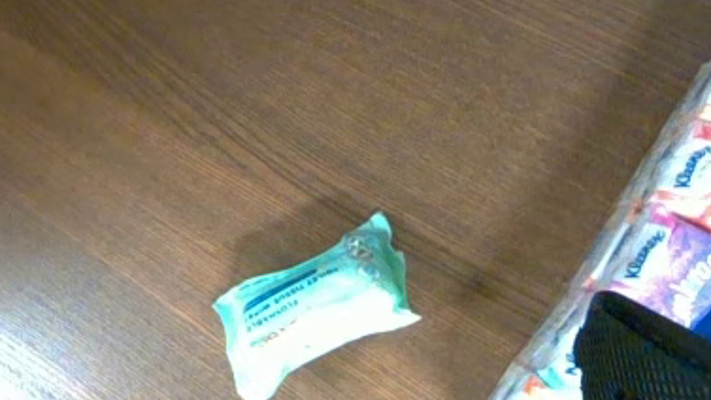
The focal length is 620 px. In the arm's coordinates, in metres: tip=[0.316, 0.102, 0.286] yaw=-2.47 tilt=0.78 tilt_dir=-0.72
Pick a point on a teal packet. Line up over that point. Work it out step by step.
Teal packet: pixel (315, 306)
Where the gripper would land: (362, 314)
Gap right in the image ~ -0.025 m
Gap up in the image ~ 0.004 m
Image right, in the arm's axes = (cos(yaw), sin(yaw)) = (cos(-2.47), sin(-2.47)) = (-0.783, -0.622)
Image up, in the arm's axes = (-sin(yaw), cos(yaw)) = (0.622, -0.783)
Move = gap right * image right + gap up * image up = -0.025 * (-0.783, -0.622) + 0.004 * (0.622, -0.783) = (0.022, 0.012) m
Goal = tip + move = (0.316, 0.102) + (0.022, 0.012) = (0.338, 0.114) m
Distance to move = sqrt(0.022**2 + 0.012**2) = 0.025 m
Lined up to begin with (within 0.02 m)? 0.025 >= 0.02, so no
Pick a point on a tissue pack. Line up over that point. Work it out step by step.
Tissue pack: pixel (708, 216)
Where the gripper would land: (362, 314)
Gap right in the image ~ 0.174 m
Gap up in the image ~ 0.048 m
Image right, in the arm's axes = (cos(yaw), sin(yaw)) = (cos(-2.47), sin(-2.47)) = (-0.783, -0.622)
Image up, in the arm's axes = (-sin(yaw), cos(yaw)) = (0.622, -0.783)
Move = gap right * image right + gap up * image up = 0.174 * (-0.783, -0.622) + 0.048 * (0.622, -0.783) = (-0.106, -0.146) m
Goal = tip + move = (0.316, 0.102) + (-0.106, -0.146) = (0.210, -0.044) m
Distance to move = sqrt((-0.106)**2 + (-0.146)**2) = 0.180 m
Lined up to begin with (within 0.02 m)? 0.180 >= 0.02, so no
